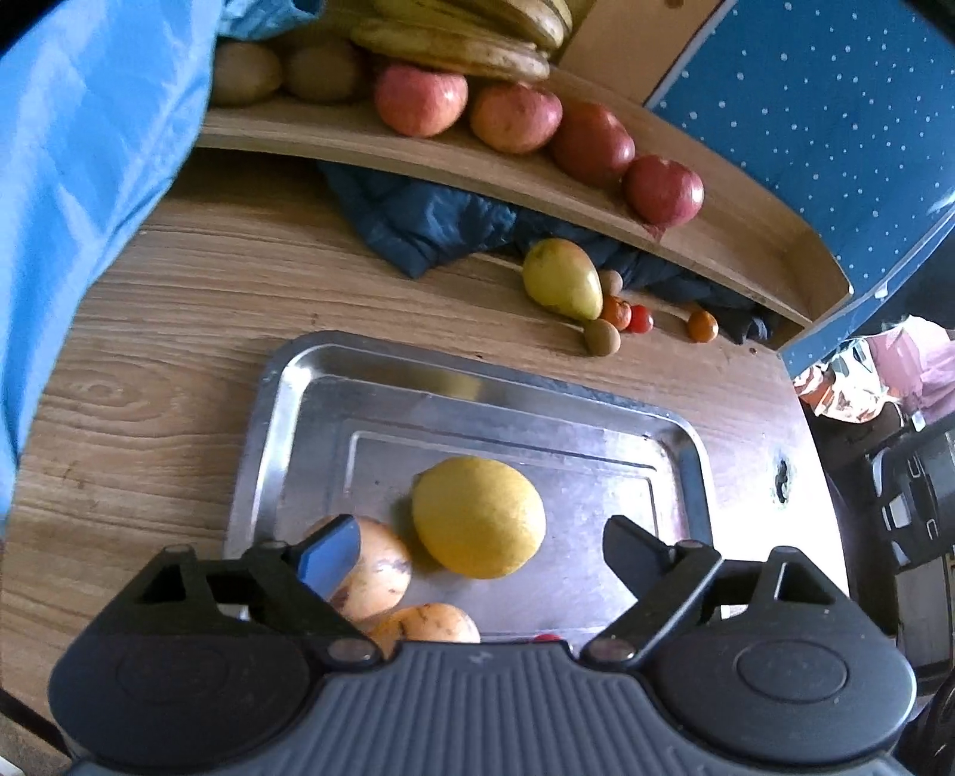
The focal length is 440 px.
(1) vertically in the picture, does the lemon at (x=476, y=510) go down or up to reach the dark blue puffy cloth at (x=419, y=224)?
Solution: up
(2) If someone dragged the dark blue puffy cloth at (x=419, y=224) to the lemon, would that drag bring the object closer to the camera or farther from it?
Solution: closer
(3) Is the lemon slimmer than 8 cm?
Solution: yes
